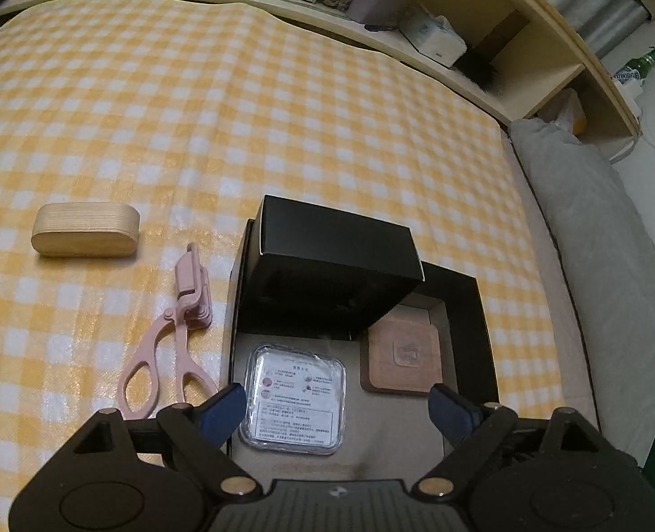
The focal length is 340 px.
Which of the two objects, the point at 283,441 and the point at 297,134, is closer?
the point at 283,441

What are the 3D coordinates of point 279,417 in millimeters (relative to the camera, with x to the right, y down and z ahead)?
(-33, 100, 206)

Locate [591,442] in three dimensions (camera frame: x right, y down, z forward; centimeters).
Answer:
(7.2, 4.5, 6.0)

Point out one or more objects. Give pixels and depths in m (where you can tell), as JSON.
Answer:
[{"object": "pale wooden case", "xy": [86, 229], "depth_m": 0.180}, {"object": "black tray", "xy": [481, 324], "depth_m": 0.250}, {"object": "clear plastic case", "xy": [295, 398]}, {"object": "square wooden coaster", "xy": [403, 360], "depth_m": 0.258}, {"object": "black box", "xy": [333, 271], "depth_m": 0.178}, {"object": "yellow checked cloth", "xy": [293, 118], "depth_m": 0.357}]

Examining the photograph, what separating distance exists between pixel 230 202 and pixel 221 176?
29 millimetres

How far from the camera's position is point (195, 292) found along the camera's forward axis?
19.7cm

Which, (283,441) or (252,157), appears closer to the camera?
(283,441)

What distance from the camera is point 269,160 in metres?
0.316

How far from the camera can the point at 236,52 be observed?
355 mm

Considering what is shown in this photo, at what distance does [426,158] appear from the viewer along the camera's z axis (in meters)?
0.426

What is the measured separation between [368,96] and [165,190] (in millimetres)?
317

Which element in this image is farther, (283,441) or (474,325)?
(474,325)

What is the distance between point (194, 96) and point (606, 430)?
0.752 metres

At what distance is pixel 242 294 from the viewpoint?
0.630 feet

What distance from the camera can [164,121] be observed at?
0.924 ft

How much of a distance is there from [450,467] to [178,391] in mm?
185

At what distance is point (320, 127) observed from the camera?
1.210 ft

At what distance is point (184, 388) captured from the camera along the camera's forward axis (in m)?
0.197
